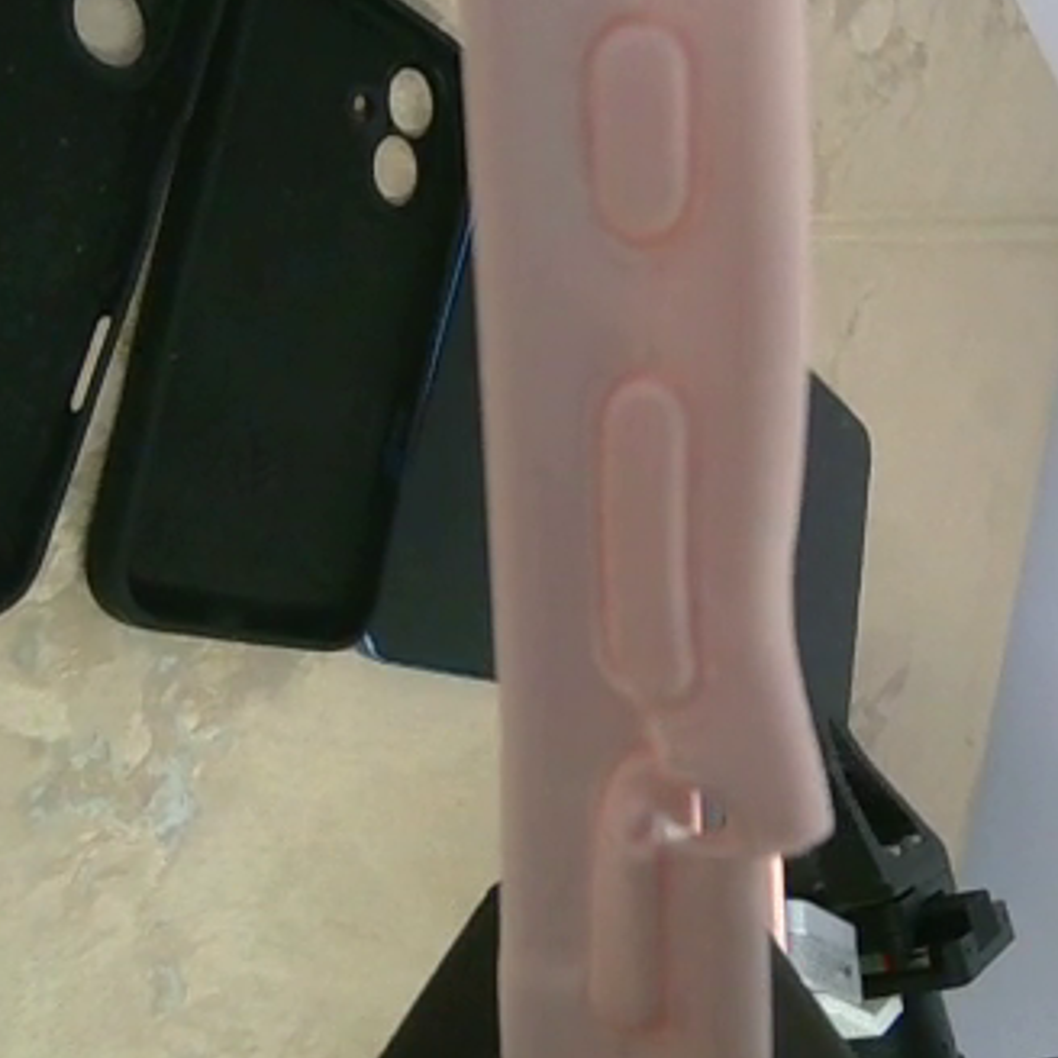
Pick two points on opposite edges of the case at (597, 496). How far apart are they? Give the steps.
Physical size: about 1.2 cm
Edges: (487, 499), (799, 491)
Size in the image = sqrt((799 - 487)^2 + (499 - 491)^2) = 312 px
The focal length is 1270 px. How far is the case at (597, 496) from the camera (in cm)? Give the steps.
Distance = focal length * physical size / size in the image = 1270 * 1.2 / 312 = 4.9 cm
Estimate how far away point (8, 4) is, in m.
0.22
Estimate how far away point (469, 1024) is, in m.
0.07
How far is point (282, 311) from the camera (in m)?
0.28
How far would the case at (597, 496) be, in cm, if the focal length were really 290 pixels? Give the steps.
Distance = focal length * physical size / size in the image = 290 * 1.2 / 312 = 1.1 cm
